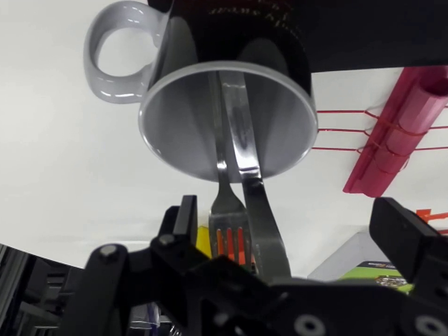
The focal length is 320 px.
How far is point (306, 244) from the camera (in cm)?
55.7
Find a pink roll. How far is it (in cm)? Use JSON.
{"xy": [407, 122], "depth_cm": 26.4}
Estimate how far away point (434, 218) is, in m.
0.46
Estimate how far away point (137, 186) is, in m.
0.41
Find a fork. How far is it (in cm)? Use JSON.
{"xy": [220, 170], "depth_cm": 18.5}
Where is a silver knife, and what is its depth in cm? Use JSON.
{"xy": [248, 158], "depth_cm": 17.9}
